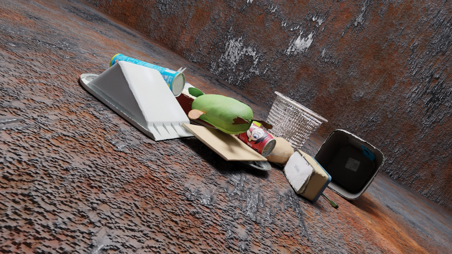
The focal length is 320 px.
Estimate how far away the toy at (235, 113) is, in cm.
86.3
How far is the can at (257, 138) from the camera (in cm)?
90.9
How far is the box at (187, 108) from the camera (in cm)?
99.1
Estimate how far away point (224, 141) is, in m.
0.796
